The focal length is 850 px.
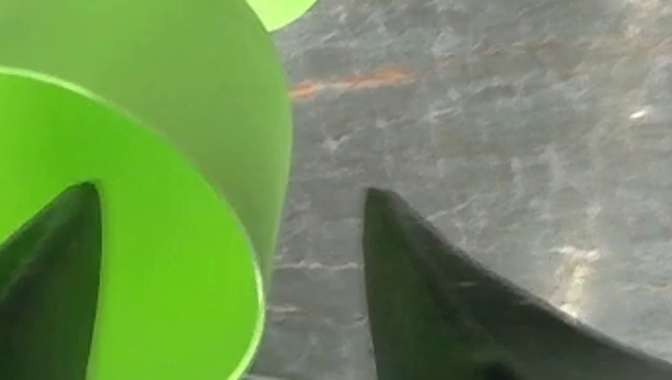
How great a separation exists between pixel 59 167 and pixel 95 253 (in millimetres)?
64

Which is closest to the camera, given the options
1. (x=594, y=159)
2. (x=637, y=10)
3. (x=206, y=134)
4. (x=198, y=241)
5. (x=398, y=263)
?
(x=398, y=263)

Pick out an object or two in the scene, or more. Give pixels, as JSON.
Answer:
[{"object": "green wine glass", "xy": [128, 77]}]

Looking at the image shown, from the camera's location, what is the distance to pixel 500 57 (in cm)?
29.5

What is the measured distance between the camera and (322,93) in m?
0.31

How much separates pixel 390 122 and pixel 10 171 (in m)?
0.17

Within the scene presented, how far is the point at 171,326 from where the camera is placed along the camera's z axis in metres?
0.17

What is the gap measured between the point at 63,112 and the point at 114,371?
58 mm

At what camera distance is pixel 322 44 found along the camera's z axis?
0.978 ft

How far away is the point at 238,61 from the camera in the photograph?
0.515ft

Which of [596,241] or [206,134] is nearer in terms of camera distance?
[206,134]

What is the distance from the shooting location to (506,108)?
30.7 cm

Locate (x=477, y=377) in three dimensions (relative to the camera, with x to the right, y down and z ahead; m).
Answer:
(0.012, 0.016, 0.078)

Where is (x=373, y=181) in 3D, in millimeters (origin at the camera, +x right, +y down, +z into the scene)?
(13, -4, 332)

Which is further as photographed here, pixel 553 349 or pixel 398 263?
pixel 398 263

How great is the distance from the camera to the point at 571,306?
1.180ft

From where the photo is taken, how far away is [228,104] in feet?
0.48
